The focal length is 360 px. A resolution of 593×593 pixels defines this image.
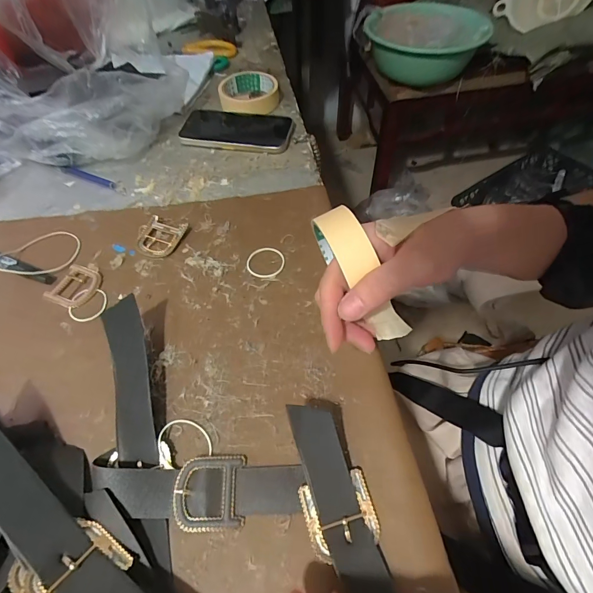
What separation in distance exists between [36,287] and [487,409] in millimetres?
486

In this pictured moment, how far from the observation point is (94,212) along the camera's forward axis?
0.437 m

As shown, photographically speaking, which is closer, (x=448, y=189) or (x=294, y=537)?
(x=294, y=537)

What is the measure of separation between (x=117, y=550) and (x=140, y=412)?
0.089m

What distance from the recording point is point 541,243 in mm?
293

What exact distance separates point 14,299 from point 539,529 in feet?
1.684

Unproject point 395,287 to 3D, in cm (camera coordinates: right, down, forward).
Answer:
(6.3, -0.6, 22.6)

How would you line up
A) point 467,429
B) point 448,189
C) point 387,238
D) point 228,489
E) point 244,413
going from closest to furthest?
1. point 387,238
2. point 228,489
3. point 244,413
4. point 467,429
5. point 448,189

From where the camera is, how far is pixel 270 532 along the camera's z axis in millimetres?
249

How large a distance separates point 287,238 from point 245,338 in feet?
0.424

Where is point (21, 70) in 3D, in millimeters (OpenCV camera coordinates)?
(-434, -358, 554)

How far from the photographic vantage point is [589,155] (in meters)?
1.558

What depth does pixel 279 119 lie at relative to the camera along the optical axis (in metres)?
0.522

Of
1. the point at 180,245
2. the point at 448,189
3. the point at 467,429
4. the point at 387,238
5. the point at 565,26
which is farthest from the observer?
the point at 448,189

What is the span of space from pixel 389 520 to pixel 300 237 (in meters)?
0.274

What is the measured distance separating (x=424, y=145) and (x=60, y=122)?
113.1 cm

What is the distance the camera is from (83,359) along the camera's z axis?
1.081 ft

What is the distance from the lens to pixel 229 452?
11.00 inches

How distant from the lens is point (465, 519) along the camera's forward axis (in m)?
0.360

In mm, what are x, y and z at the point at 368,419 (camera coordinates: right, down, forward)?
(57, 98, 285)

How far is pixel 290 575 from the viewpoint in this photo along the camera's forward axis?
23.7 cm

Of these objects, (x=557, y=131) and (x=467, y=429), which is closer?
(x=467, y=429)

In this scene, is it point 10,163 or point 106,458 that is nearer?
point 106,458
